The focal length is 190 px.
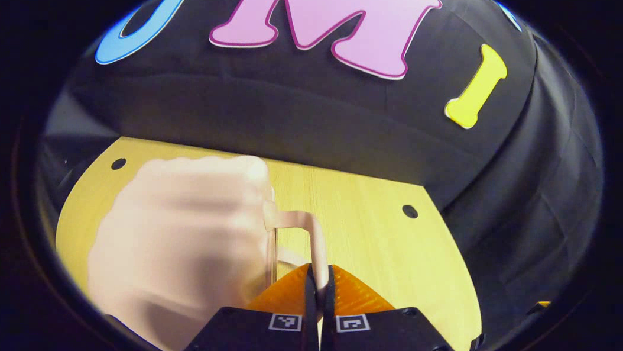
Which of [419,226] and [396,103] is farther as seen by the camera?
[419,226]

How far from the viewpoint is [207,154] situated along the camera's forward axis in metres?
0.45

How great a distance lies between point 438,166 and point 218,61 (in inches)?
25.56

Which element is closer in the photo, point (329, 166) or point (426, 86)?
point (426, 86)

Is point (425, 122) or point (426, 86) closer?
point (426, 86)

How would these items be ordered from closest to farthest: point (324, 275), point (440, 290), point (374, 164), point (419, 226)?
point (324, 275) < point (440, 290) < point (419, 226) < point (374, 164)

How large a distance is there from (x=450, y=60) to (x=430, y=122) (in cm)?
18.7

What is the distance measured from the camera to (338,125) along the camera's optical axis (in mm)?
405

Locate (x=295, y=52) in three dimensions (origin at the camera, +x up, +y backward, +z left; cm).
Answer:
(24.1, -26.4, 3.0)

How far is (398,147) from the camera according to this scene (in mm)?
452

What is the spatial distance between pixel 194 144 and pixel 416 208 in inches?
25.72

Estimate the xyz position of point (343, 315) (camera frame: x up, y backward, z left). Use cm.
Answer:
(-7.6, -6.6, -1.4)

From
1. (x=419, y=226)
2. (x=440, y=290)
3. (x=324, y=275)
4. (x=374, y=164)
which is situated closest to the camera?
(x=324, y=275)

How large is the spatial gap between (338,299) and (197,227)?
0.533 ft

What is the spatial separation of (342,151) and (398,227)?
25.7 centimetres

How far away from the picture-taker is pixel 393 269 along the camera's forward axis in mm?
309

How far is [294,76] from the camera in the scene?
0.997ft

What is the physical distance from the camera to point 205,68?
0.27 meters

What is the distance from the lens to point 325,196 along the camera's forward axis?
0.44 meters

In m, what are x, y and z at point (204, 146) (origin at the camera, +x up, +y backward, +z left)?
(0.088, -0.442, 0.284)

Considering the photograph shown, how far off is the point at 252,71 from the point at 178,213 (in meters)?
0.29

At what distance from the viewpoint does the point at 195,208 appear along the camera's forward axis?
0.18 meters

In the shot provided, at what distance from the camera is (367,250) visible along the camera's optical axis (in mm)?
340
